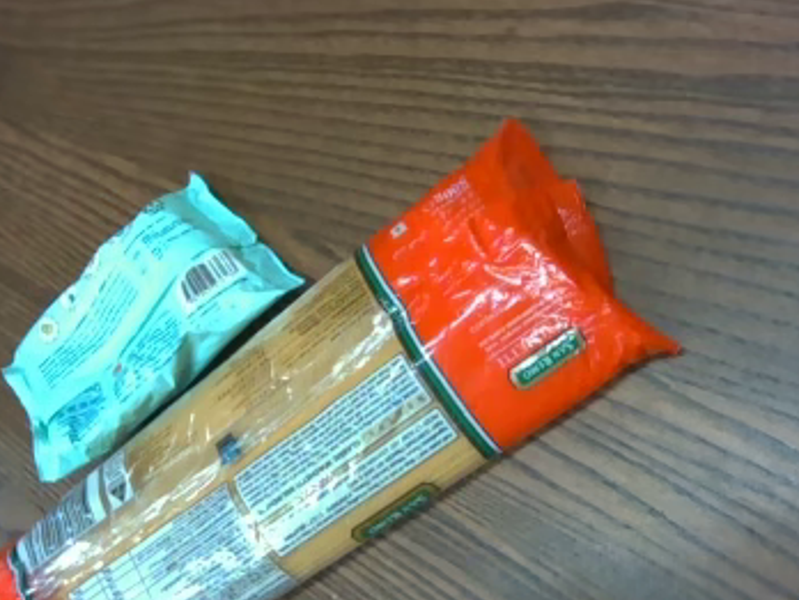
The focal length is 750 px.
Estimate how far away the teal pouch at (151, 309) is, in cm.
32.2
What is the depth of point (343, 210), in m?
0.301
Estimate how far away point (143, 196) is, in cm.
35.4
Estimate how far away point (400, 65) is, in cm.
30.3
